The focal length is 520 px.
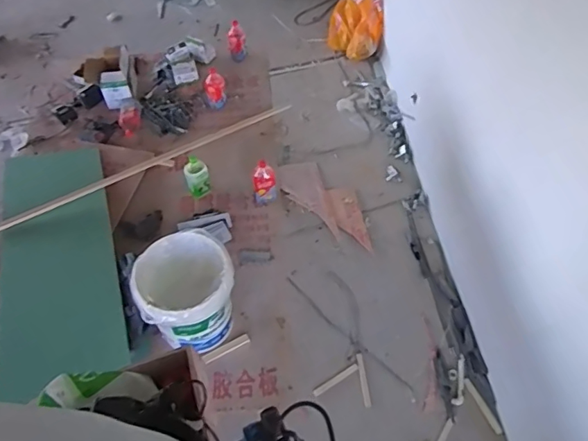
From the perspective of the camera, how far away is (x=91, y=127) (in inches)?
99.65

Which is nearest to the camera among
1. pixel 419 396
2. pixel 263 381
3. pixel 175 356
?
pixel 175 356

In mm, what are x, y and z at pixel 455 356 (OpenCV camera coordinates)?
(860, 721, 2764)

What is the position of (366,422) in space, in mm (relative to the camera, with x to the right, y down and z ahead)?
(370, 1035, 2651)

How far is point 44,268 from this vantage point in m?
2.080

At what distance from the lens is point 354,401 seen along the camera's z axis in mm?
2712

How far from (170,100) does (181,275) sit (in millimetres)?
1355

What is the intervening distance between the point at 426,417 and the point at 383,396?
0.232m

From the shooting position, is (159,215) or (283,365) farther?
(159,215)

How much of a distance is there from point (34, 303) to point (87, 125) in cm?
95.6

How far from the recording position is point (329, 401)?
8.888ft

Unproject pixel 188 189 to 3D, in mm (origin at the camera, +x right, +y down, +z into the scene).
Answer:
(-482, -141, 2342)

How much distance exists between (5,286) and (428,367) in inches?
81.00

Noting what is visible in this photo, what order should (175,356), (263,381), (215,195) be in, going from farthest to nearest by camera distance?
(215,195), (263,381), (175,356)

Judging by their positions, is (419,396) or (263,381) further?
(419,396)

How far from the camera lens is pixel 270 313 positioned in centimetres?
193.8

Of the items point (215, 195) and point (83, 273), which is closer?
point (83, 273)

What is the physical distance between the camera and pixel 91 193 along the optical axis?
2197 millimetres

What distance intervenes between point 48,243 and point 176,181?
60.4 cm

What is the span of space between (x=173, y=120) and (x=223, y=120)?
249 mm

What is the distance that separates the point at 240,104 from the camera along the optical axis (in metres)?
2.681

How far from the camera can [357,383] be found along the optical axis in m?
2.751

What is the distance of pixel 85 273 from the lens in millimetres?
2107
